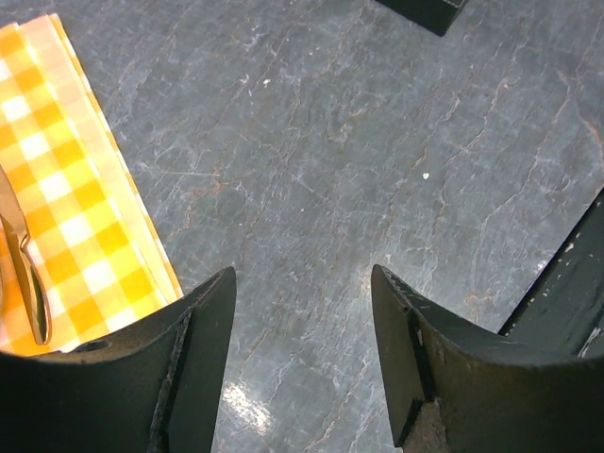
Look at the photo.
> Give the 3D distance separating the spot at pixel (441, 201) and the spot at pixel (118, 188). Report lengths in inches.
Close to 12.9 in.
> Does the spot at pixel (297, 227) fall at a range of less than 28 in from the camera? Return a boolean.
True
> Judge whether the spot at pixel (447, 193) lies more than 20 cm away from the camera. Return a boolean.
True
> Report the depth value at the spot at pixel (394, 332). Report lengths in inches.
Around 4.4 in.
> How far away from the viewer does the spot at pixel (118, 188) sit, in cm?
The spot at pixel (118, 188) sits about 36.5 cm away.
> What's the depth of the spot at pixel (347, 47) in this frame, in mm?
I'd say 431 mm.
